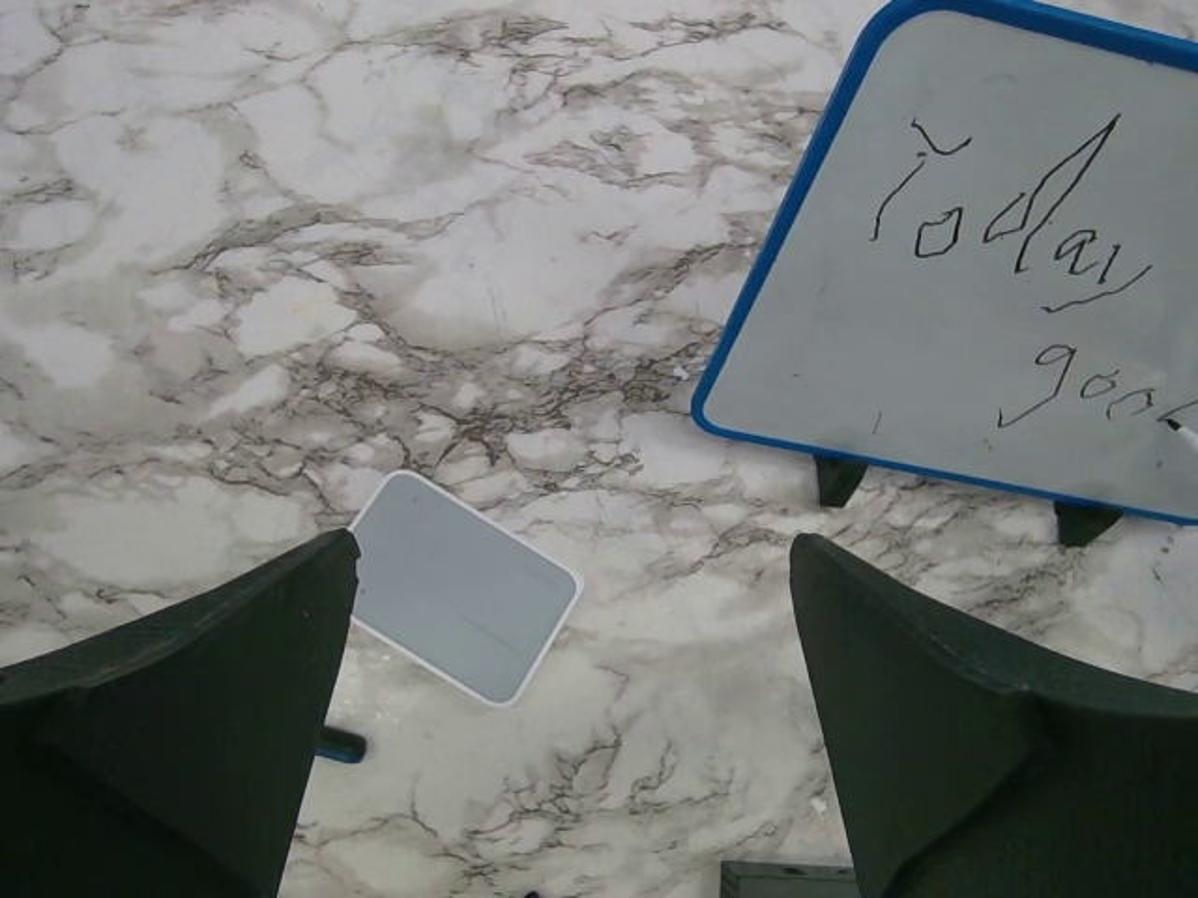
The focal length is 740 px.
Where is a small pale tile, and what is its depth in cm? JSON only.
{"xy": [463, 610], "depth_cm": 32.1}
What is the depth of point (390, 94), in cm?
41.2
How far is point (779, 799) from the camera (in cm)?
33.9
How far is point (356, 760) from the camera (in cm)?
31.1
